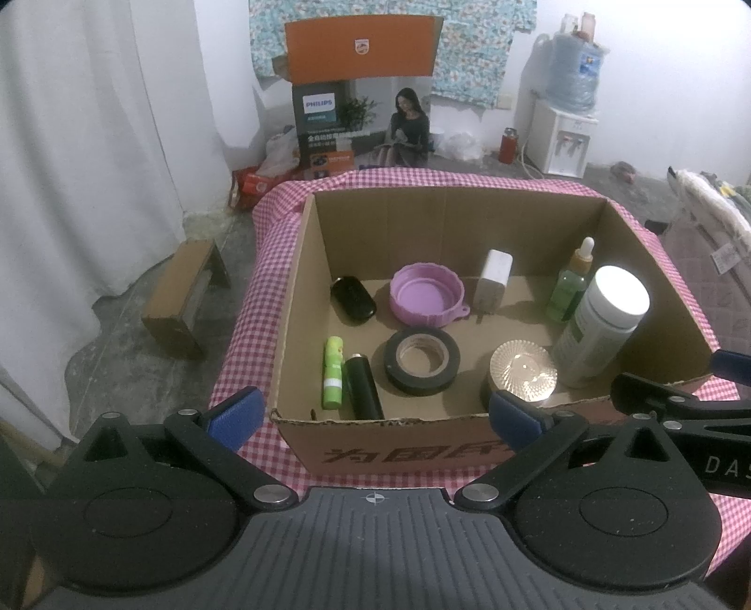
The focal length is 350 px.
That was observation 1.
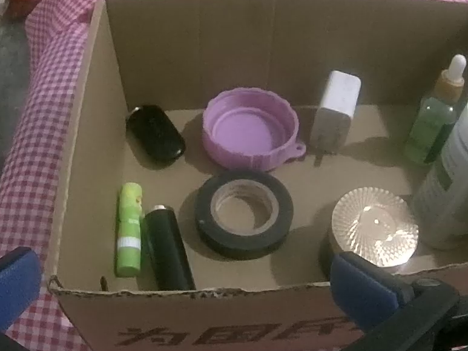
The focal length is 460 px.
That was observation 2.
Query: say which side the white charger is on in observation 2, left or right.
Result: right
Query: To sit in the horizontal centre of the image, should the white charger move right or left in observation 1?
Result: left
